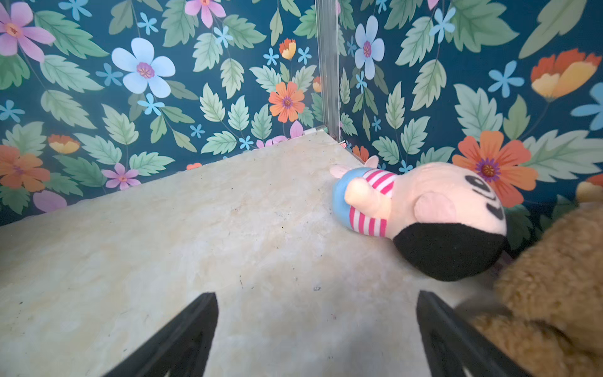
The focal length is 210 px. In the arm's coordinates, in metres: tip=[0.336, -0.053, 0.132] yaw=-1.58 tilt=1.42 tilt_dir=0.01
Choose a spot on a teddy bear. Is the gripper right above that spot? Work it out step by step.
Teddy bear: at (554, 293)
Where the gripper would land: below the picture
Offset right in the picture ≈ 0.147 m
Offset up in the picture ≈ 0.023 m
Picture right, in the arm's axes = (cos(yaw), sin(yaw)) = (cos(-1.58), sin(-1.58)) = (-0.009, -1.000)
Picture up, in the arm's axes = (-sin(yaw), cos(yaw)) = (1.000, -0.009)
Move = offset right · picture right + offset up · picture up = 0.147 · (-0.009, -1.000) + 0.023 · (1.000, -0.009) = (0.022, -0.147) m
Goal = tip + move = (0.336, -0.053) + (0.022, -0.147) = (0.358, -0.200) m
Length of the move = √(0.022² + (-0.147)²) = 0.149 m
Lined up (within 0.02 m)? 0.149 ≥ 0.02, so no
